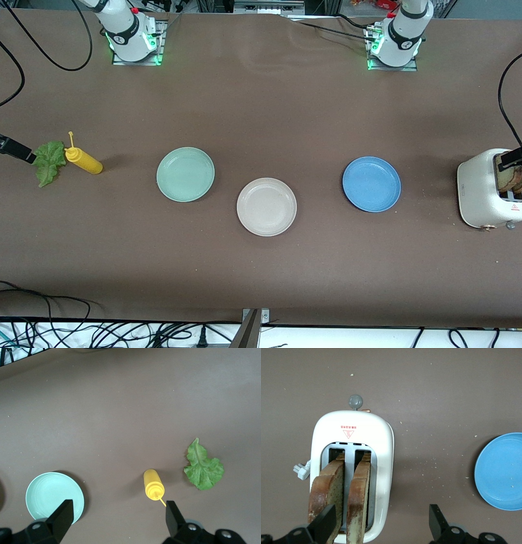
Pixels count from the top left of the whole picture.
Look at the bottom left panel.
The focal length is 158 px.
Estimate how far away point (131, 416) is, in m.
0.506
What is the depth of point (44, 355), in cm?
49.4
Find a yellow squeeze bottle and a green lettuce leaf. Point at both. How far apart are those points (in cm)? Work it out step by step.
Yellow squeeze bottle: pixel (154, 485), depth ≈ 38.8 cm
Green lettuce leaf: pixel (202, 468), depth ≈ 50.9 cm
Difference across the image ≈ 17.6 cm
Depth difference = 50.9 - 38.8 = 12.1 cm
Total distance = sqrt(difference across the image^2 + depth difference^2) = sqrt(17.6^2 + 12.1^2) = 21.4 cm
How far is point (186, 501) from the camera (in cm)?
53.4
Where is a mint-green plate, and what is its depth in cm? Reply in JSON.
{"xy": [54, 496], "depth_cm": 53.9}
